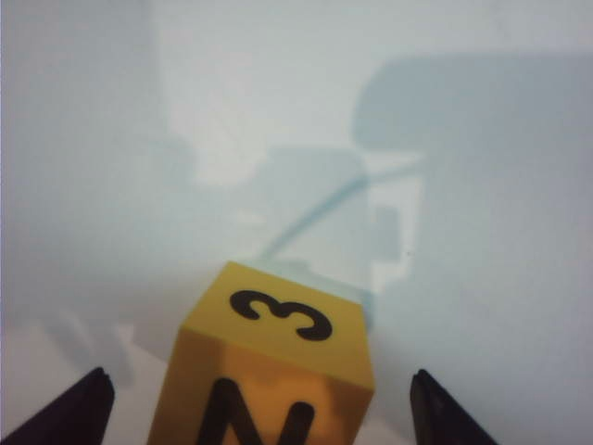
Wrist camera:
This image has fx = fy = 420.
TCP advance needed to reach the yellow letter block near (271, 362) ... 0.006m
